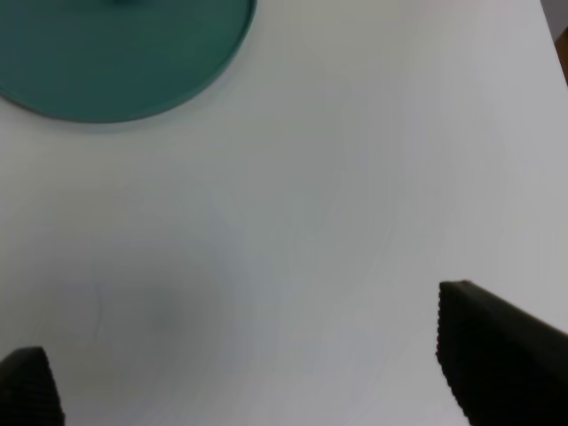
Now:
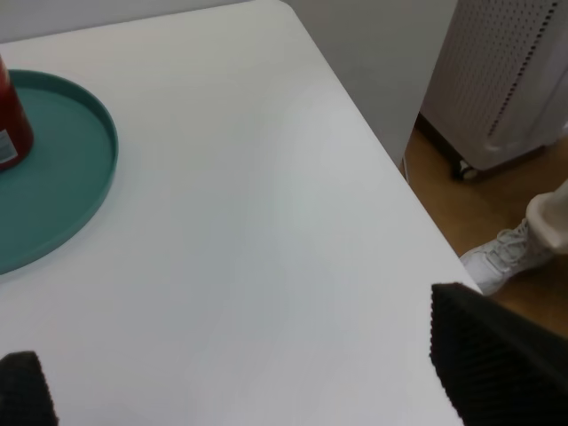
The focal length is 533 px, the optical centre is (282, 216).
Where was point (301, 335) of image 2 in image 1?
[418, 267]
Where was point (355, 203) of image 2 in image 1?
[513, 119]
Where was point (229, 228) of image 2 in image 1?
[355, 122]
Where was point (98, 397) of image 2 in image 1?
[195, 284]
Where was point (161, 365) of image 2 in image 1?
[262, 265]
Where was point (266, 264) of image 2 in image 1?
[392, 176]
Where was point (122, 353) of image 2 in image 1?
[223, 243]
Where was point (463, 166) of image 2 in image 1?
out of view
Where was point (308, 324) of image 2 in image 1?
[428, 256]
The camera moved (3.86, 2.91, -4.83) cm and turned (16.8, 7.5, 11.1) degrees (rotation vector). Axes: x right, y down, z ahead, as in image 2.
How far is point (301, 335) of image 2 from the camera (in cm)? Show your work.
Same point in image 1: (418, 267)
Lens distortion: small
With the camera's turn undone = (418, 267) rotated by (-16.8, -7.5, -11.1) degrees = (375, 407)
Disparity in x = 375 - 301 = 74 px
Pixels from centre = 375 - 282 = 93 px
Depth = (focal length × move right - pixels from centre × move ahead) / disparity = (533 × 3.86 - 93 × (-4.83)) / 74 = (2057.38 - (-449.19)) / 74 = 2506.57 / 74 = 33.9 cm
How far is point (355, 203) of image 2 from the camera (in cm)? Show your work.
Same point in image 1: (513, 119)
Lens distortion: small
With the camera's turn undone = (513, 119) rotated by (-16.8, -7.5, -11.1) degrees = (424, 243)
Disparity in x = 424 - 355 = 69 px
Pixels from centre = 424 - 282 = 142 px
Depth = (focal length × move right - pixels from centre × move ahead) / disparity = (533 × 3.86 - 142 × (-4.83)) / 69 = (2057.38 - (-685.86)) / 69 = 2743.24 / 69 = 39.8 cm
